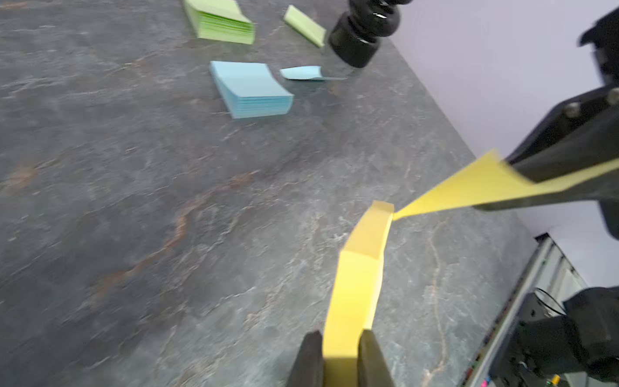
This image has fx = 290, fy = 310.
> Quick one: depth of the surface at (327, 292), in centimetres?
30.0 centimetres.
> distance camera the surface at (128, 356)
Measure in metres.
0.213 metres.
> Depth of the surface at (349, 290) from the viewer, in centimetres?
9.3 centimetres.
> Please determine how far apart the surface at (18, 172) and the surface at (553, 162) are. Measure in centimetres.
32.6 centimetres.
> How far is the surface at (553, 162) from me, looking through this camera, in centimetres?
8.6 centimetres.
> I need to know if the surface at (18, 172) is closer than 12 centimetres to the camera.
No.
